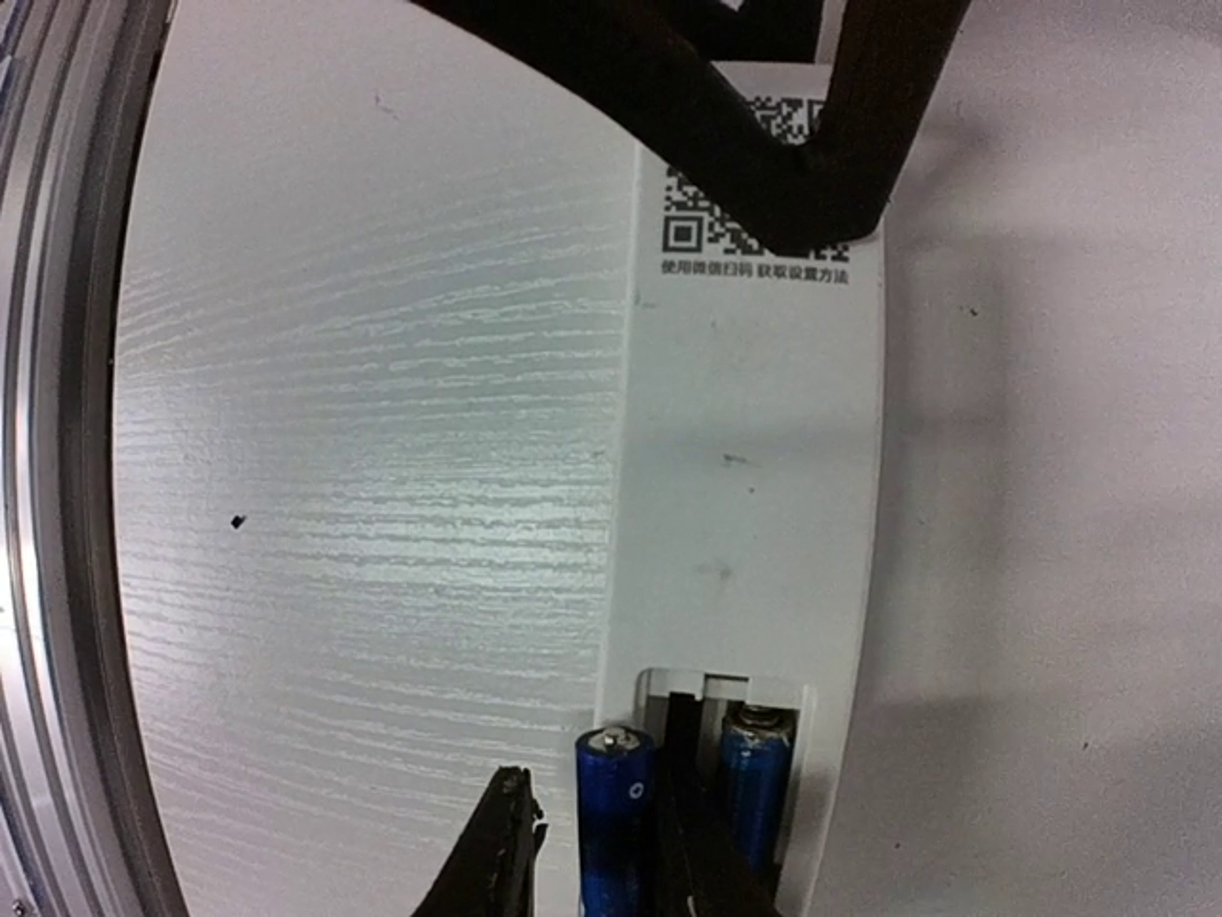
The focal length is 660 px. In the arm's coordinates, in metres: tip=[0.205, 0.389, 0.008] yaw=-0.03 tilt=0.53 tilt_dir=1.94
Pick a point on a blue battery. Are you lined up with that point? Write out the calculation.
Blue battery: at (617, 753)
Going straight down, the gripper lands at: (593, 794)
Offset right in the image ≈ 0.007 m
Offset up in the image ≈ 0.015 m
Image right, in the arm's axes = (cos(yaw), sin(yaw)) = (cos(-0.03), sin(-0.03)) = (1.000, -0.030)
Image up, in the arm's axes = (-sin(yaw), cos(yaw)) = (0.030, 1.000)
Move = offset right * image right + offset up * image up = 0.007 * (1.000, -0.030) + 0.015 * (0.030, 1.000) = (0.007, 0.015) m
Goal = tip + move = (0.205, 0.389) + (0.007, 0.015) = (0.212, 0.404) m
Length of the move = sqrt(0.007^2 + 0.015^2) = 0.017 m
Lined up (within 0.02 m)? 0.017 < 0.02, so yes
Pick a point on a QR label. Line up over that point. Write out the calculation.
QR label: at (697, 228)
Going straight down, the gripper lands at: (593, 794)
Offset right in the image ≈ 0.018 m
Offset up in the image ≈ 0.083 m
Image right, in the arm's axes = (cos(yaw), sin(yaw)) = (cos(-0.03), sin(-0.03)) = (1.000, -0.030)
Image up, in the arm's axes = (-sin(yaw), cos(yaw)) = (0.030, 1.000)
Move = offset right * image right + offset up * image up = 0.018 * (1.000, -0.030) + 0.083 * (0.030, 1.000) = (0.020, 0.082) m
Goal = tip + move = (0.205, 0.389) + (0.020, 0.082) = (0.225, 0.471) m
Length of the move = sqrt(0.020^2 + 0.082^2) = 0.084 m
Lined up before the move (within 0.02 m)? 0.084 >= 0.02, so no
